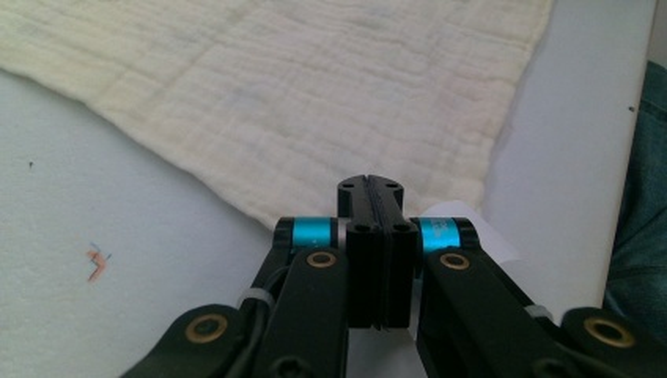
**Question:** What distance separates the spot at (401, 84) from the camera? Reply in plain English.
**Answer:** It's about 15.7cm away.

**Question:** I'm trying to figure out if the spot at (230, 347) or the spot at (501, 48) is closer to the camera. Which? Reply in plain English.
**Answer:** The spot at (230, 347) is nearer the lens.

**Question:** How far into the scene is the spot at (173, 175), counting from the camera? Reply in plain English.
**Answer:** About 13.0cm.

**Question:** From where the camera sits, does the spot at (313, 76) lie nearer than the spot at (524, 265)?
**Answer:** no

